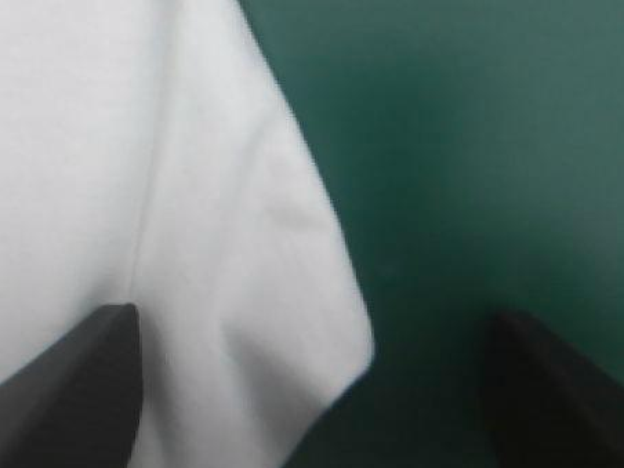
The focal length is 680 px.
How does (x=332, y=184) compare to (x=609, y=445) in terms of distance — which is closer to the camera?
(x=609, y=445)

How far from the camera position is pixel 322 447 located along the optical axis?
0.450 ft

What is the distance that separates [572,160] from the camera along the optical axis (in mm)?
121

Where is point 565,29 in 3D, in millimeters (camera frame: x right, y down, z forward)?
(44, -35, 117)

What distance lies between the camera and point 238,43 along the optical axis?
0.375 feet

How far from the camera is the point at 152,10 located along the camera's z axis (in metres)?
0.113

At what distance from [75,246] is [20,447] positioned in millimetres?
50

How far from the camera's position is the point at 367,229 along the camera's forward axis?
127 millimetres

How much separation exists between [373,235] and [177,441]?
0.053m

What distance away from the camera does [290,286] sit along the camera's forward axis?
11.7 cm

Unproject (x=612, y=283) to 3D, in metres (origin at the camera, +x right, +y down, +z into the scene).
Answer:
(0.054, 0.009, 0.125)

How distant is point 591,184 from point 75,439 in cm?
9.3

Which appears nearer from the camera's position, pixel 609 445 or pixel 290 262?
pixel 609 445

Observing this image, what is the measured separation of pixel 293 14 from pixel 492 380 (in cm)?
7.3

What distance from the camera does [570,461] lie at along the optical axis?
9.2 cm

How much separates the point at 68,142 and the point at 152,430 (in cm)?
5.6

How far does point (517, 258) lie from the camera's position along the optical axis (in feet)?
0.412

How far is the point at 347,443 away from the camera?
0.448 ft

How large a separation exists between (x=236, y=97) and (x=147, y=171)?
2.2 centimetres

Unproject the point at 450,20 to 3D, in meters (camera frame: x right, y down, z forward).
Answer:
(0.025, -0.038, 0.118)
